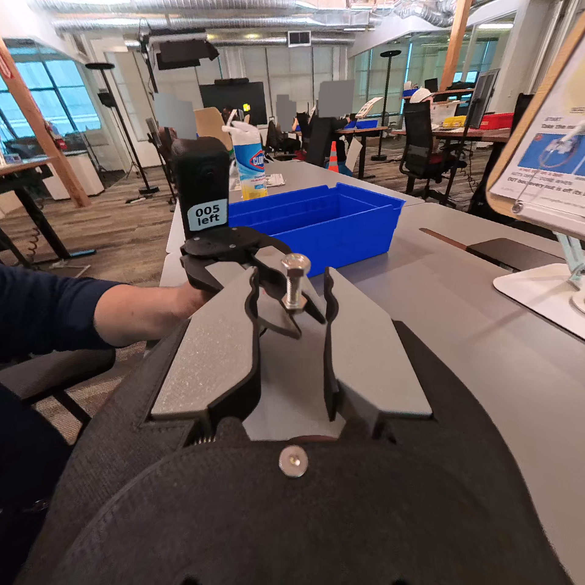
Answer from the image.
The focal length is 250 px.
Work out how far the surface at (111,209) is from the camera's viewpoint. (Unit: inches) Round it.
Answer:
The distance from the camera to the surface at (111,209) is 155 in.
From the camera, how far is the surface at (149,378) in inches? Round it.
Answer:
The surface at (149,378) lies at roughly 3 in from the camera.
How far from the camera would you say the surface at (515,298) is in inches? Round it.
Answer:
From the lens, the surface at (515,298) is about 14 in away.
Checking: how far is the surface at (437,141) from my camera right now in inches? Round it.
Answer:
The camera is separated from the surface at (437,141) by 104 in.
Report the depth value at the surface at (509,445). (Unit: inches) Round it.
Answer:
By my estimate, the surface at (509,445) is 8 in from the camera.
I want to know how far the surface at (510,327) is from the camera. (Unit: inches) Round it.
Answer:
The surface at (510,327) sits 12 in from the camera.
